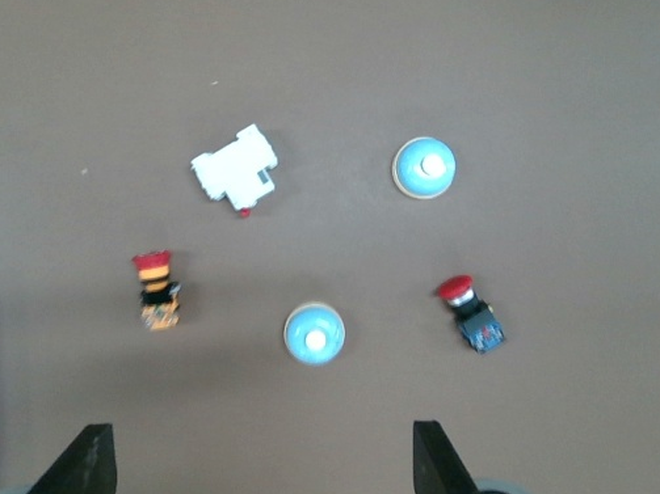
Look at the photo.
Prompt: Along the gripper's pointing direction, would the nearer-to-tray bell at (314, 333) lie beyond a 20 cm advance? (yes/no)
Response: Yes

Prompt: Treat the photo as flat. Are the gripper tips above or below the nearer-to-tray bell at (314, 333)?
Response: Below

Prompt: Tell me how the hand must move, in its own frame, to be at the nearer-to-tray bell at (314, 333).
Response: 0.032 m to the right, 0.069 m down and 0.350 m forward

